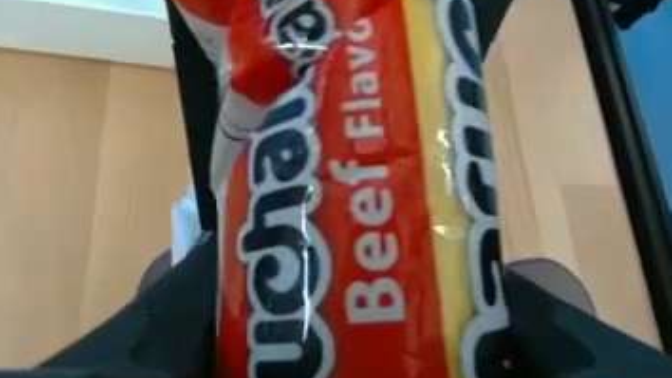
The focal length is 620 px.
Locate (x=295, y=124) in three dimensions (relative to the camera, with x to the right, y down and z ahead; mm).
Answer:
(-5, -7, 71)

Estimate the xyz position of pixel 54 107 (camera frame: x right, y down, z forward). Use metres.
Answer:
(-0.155, -0.044, 0.321)

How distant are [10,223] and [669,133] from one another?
1.712 metres

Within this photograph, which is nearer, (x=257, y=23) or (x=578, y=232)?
(x=257, y=23)

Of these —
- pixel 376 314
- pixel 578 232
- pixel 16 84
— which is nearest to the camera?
pixel 376 314

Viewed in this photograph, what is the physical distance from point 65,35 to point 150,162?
0.081 metres

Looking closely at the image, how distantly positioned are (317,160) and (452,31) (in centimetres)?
2.2

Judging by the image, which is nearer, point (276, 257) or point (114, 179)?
point (276, 257)

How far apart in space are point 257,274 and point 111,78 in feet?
0.988

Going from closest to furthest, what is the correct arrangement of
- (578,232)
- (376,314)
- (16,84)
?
(376,314) → (16,84) → (578,232)

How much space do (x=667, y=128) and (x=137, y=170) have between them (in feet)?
5.447

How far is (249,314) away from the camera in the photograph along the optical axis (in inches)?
2.72

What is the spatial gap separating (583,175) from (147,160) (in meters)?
0.278

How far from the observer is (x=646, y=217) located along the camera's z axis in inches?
16.37

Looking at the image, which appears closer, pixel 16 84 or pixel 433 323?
pixel 433 323

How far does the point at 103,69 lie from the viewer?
0.336 m

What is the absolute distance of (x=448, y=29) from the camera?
2.80 inches

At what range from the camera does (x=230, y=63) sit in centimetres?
7.5

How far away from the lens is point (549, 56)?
0.449 m

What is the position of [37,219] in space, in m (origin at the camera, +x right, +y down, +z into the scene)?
(-0.152, 0.016, 0.299)

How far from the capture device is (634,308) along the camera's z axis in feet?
1.300

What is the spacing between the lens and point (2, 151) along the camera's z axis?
0.304m

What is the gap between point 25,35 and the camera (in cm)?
30.5
